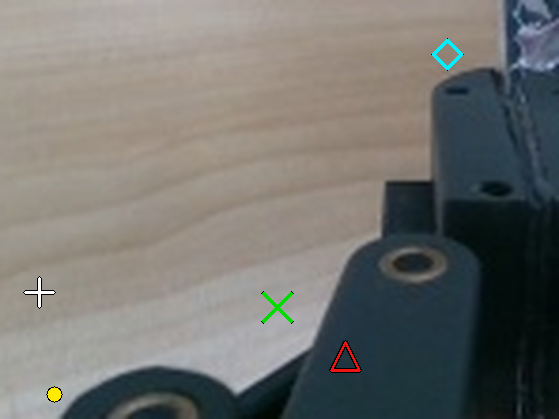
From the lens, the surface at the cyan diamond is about 11.4 inches away.
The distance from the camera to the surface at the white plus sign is 8.5 inches.
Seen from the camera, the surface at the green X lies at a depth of 8.7 inches.
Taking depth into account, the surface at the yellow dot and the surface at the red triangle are 5.8 inches apart.
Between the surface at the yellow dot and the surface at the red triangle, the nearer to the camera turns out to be the surface at the red triangle.
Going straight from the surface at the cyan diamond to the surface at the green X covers 4.8 inches.
